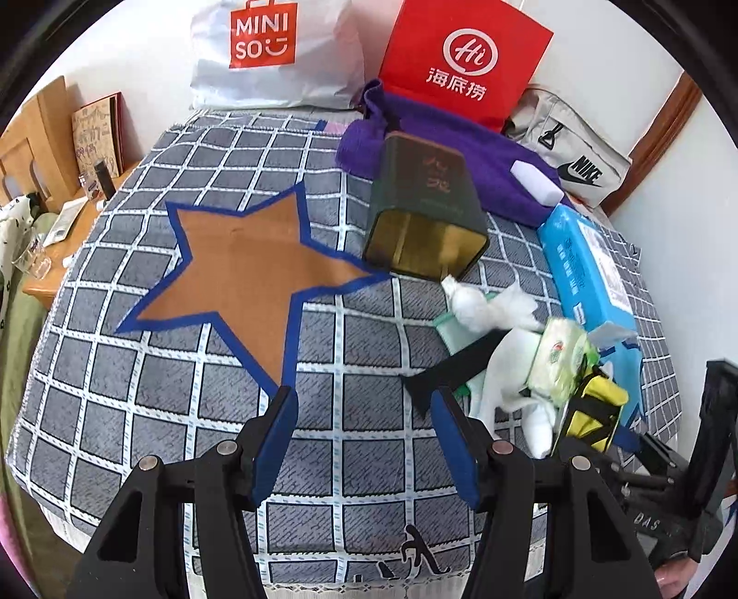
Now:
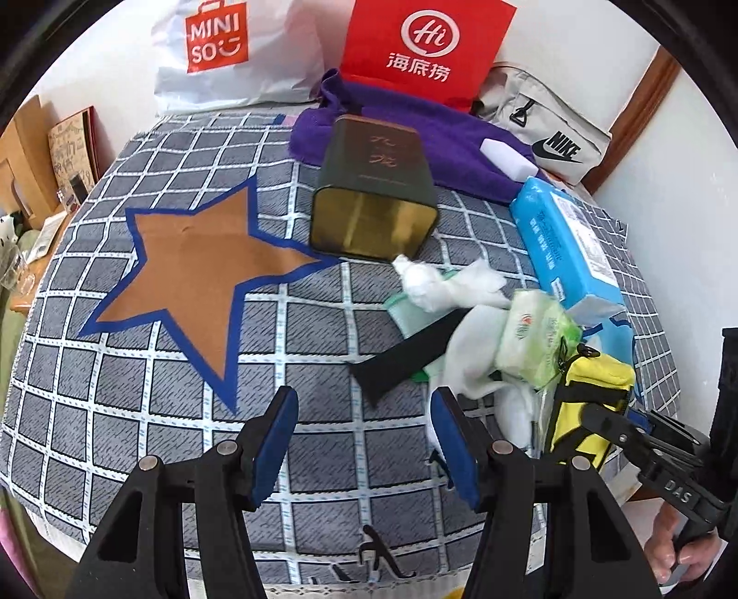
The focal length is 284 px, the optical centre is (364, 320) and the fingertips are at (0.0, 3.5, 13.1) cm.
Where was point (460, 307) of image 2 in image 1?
[499, 328]
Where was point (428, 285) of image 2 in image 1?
[476, 308]
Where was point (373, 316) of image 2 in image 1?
[422, 332]
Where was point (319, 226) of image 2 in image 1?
[376, 242]
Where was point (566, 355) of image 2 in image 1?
[583, 375]
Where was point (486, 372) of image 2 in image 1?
[518, 389]
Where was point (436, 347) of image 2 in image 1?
[478, 364]
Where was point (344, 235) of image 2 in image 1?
[394, 251]
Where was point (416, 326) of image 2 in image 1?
[460, 344]
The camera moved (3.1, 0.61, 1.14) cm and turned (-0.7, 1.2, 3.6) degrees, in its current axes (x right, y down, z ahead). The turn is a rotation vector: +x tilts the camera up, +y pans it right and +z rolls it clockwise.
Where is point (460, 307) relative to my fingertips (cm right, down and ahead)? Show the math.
Match in image 1: (499, 328)
Lens distortion: too large to triangulate
Estimated depth ~ 18.1 cm
Right of the camera ~ 6.4 cm
Down from the camera ~ -0.9 cm
Offset = (right, down, depth) - fingertips = (6.4, -0.9, 18.1) - (0.0, 3.5, 13.1) = (6.4, -4.4, 5.0) cm
Is that point where the fingertips would close? no
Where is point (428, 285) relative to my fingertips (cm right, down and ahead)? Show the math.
Match in image 1: (476, 308)
Lens distortion: too large to triangulate
Estimated depth ~ 17.4 cm
Right of the camera = (x - centre x) * depth / focal length = (428 - 364) * 17.4 / 284 = 3.9 cm
Down from the camera = (y - centre y) * depth / focal length = (285 - 320) * 17.4 / 284 = -2.1 cm
Offset = (right, down, depth) - fingertips = (3.9, -2.1, 17.4) - (0.0, 3.5, 13.1) = (3.9, -5.6, 4.3) cm
Is that point where the fingertips would close? no
